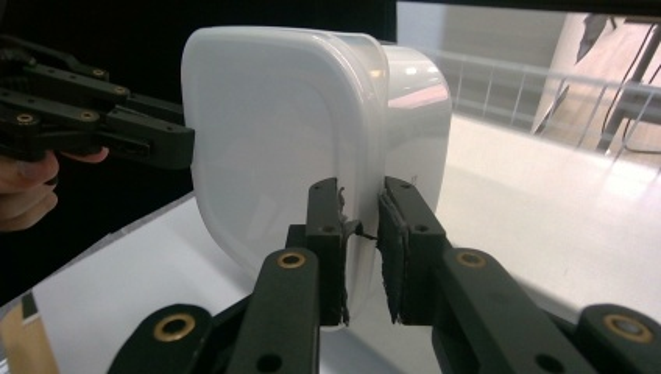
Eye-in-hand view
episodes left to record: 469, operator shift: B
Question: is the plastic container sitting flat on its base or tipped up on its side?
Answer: tipped up on its side

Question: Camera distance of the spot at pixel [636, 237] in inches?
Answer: Roughly 7.5 inches.

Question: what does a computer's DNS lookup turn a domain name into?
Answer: an IP address

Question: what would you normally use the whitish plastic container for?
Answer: storing food or small items

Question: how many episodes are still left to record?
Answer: There are 469 episodes left to record.

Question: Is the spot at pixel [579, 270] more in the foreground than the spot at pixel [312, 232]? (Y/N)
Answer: N

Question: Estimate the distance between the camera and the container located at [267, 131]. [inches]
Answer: About 6.1 inches from the camera.

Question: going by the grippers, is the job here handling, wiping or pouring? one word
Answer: Handling

